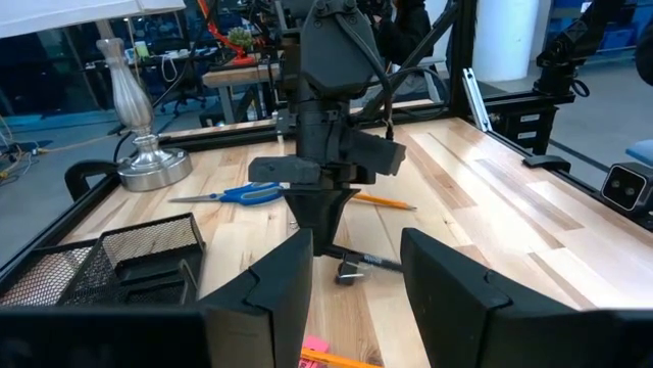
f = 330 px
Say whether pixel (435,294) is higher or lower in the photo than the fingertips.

lower

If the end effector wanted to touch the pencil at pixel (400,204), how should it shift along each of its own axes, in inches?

right by 3.4in; down by 4.7in; forward by 12.5in

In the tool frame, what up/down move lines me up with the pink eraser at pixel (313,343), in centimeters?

down by 15.7cm

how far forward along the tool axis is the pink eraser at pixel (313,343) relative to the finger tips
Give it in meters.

about 0.114m

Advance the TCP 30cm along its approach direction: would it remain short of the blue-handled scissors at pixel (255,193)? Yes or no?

yes

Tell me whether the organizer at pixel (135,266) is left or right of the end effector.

left

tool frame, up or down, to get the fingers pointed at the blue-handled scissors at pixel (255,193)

down

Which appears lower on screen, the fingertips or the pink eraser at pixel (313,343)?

the pink eraser at pixel (313,343)

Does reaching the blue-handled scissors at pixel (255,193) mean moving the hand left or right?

left

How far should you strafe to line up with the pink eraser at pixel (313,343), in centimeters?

left by 2.3cm

